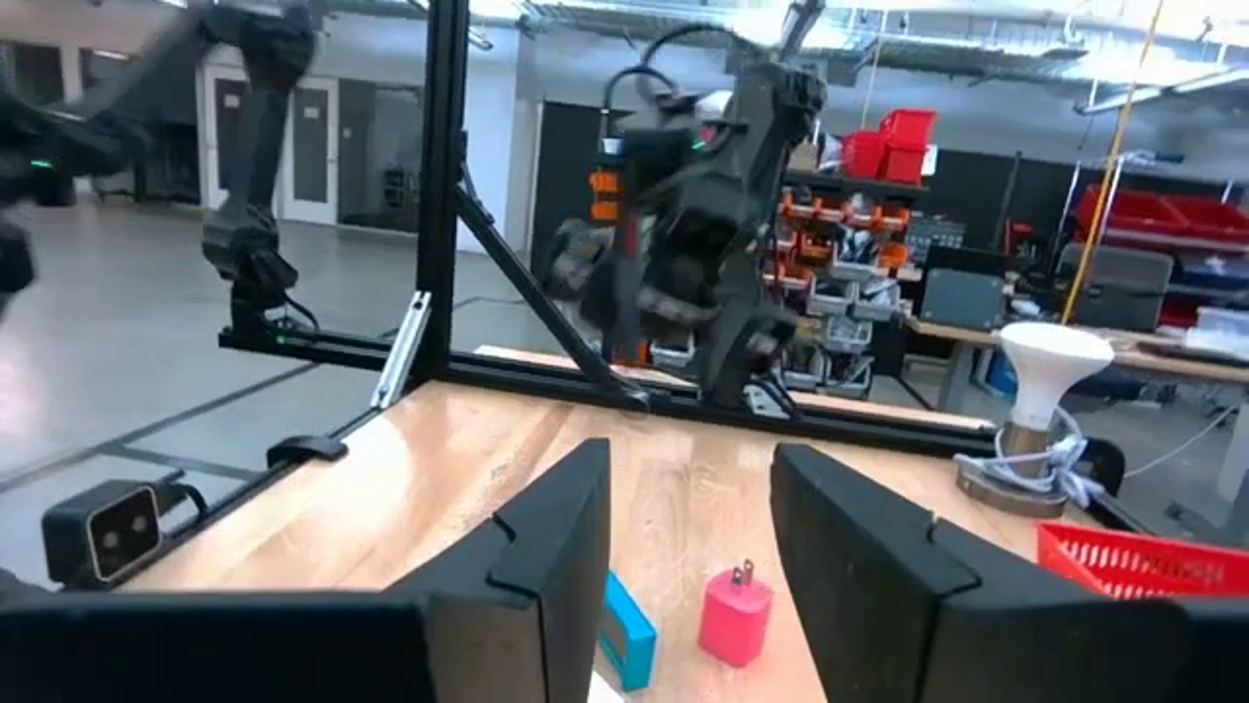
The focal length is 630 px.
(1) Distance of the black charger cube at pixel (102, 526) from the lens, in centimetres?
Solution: 35.2 cm
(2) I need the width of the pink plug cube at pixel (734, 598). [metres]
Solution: 0.037 m
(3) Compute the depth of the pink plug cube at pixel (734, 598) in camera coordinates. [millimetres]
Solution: 358 mm
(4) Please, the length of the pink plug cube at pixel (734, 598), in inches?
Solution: 2.2 in
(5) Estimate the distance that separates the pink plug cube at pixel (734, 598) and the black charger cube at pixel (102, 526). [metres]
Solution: 0.359 m
